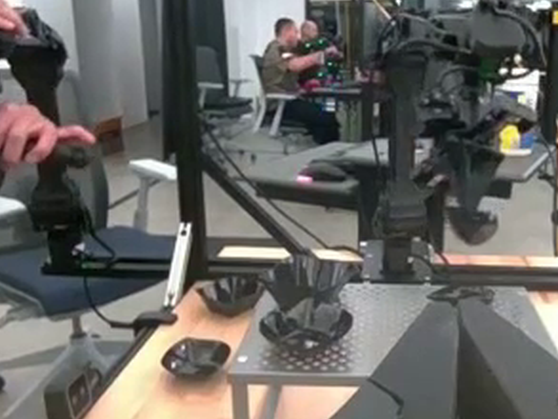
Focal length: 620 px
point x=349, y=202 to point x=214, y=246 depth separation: 28.0 centimetres
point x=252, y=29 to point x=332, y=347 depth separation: 522.5 centimetres
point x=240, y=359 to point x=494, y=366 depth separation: 51.2 centimetres
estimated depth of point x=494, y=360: 7.7 centimetres
